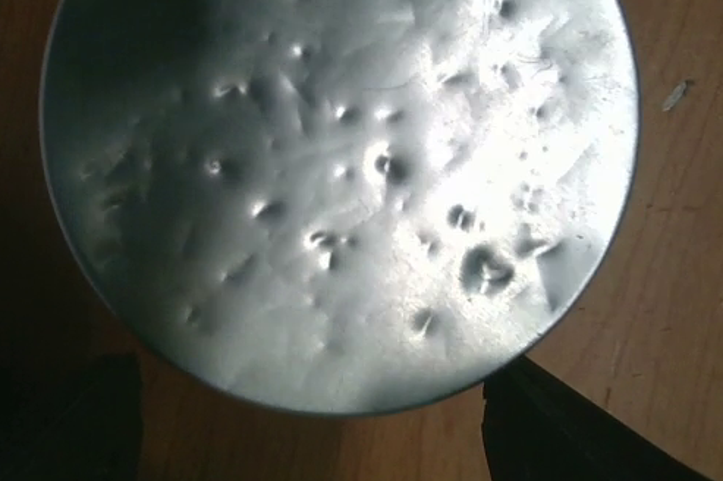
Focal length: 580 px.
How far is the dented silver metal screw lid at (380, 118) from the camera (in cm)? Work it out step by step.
Real size ≈ 8.3 cm
Edges: (78, 260), (620, 7)
Apparent size = sqrt((620 - 78)^2 + (260 - 7)^2) = 598 px
Distance = focal length * real size / apparent size = 580 * 8.3 / 598 = 8.1 cm
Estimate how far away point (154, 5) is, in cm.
8.1
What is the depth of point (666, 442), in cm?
13.9
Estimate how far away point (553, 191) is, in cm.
7.8
